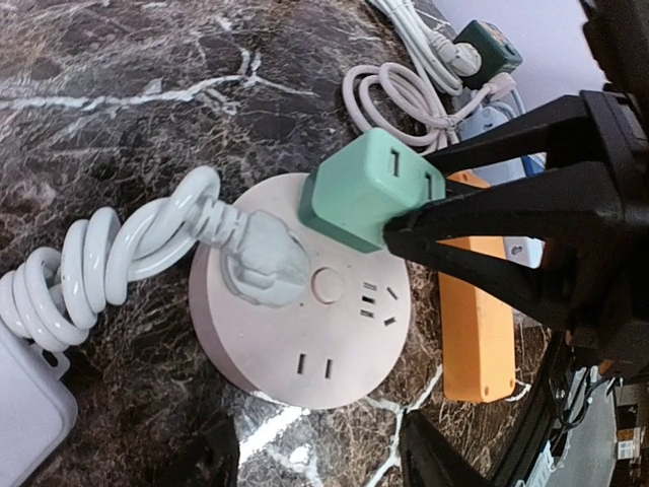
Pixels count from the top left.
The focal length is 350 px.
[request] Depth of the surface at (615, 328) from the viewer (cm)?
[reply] 7.7 centimeters
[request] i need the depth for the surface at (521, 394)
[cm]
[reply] 26.3 centimeters
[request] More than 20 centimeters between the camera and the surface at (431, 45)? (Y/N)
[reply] Y
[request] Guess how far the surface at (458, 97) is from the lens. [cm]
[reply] 32.4 centimeters
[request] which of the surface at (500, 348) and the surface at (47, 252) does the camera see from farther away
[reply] The surface at (500, 348)
